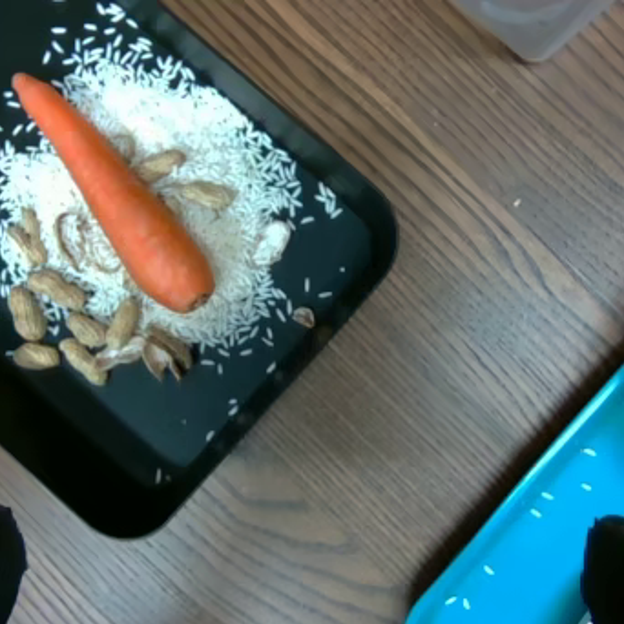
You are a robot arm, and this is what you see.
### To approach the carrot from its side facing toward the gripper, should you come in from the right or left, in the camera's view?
right

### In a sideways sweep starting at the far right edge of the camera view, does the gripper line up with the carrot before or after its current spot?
after

